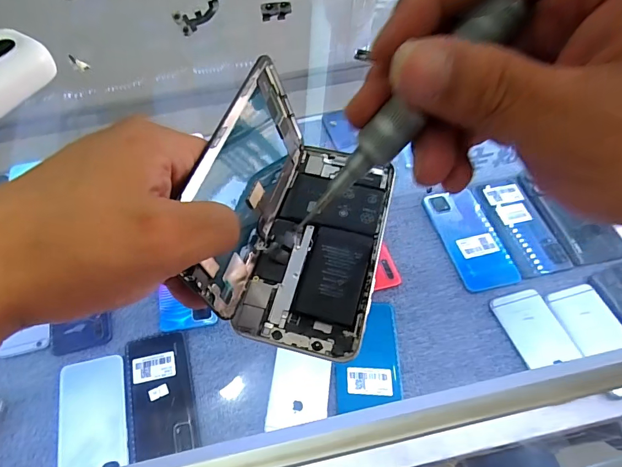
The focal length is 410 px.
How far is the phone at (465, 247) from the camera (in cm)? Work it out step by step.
Opposite edges: (444, 192), (494, 288)
Actual size across the line of sight ≈ 15.0 cm
Size in pixels = √((494 - 444)² + (288 - 192)²) = 108 px
Distance from the camera = focal length · actual size / size in pixels = 410 · 15.0 / 108 = 56.9 cm
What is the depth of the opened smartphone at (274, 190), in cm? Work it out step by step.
Opposite edges: (274, 65), (213, 313)
Actual size across the line of sight ≈ 13.6 cm
Size in pixels = √((274 - 213)² + (313 - 65)²) = 255 px
Distance from the camera = focal length · actual size / size in pixels = 410 · 13.6 / 255 = 21.9 cm
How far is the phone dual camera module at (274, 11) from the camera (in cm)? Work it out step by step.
Opposite edges: (260, 12), (291, 9)
Actual size across the line of sight ≈ 2.8 cm
Size in pixels = √((291 - 260)² + (12 - 9)²) = 31 px
Distance from the camera = focal length · actual size / size in pixels = 410 · 2.8 / 31 = 37.0 cm
